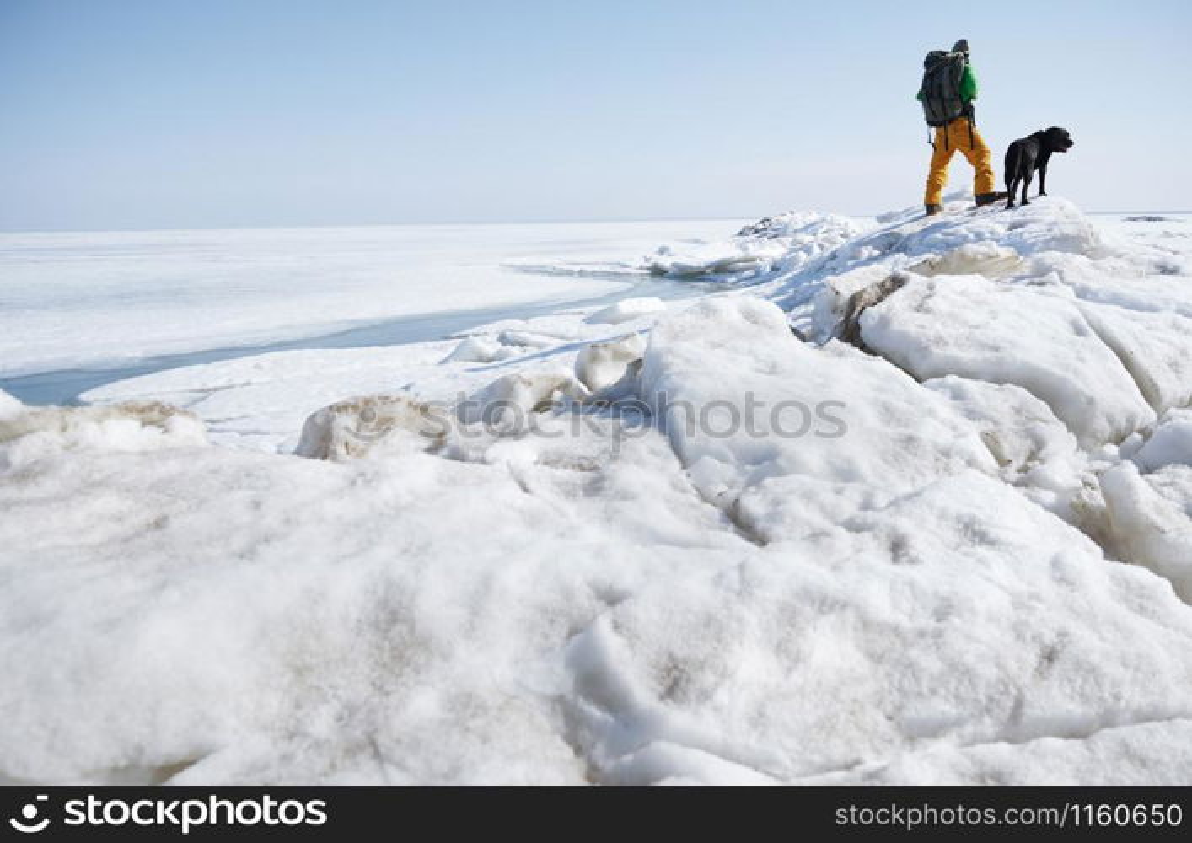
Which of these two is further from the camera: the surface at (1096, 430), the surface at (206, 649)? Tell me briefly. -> the surface at (1096, 430)
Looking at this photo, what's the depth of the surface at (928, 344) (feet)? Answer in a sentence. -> The depth is 13.6 feet.
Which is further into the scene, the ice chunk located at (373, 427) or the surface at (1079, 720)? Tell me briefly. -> Probably the ice chunk located at (373, 427).
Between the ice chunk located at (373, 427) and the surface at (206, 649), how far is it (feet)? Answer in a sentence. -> I'd say 4.5 feet.
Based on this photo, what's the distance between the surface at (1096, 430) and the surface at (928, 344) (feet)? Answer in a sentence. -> I get 2.7 feet.
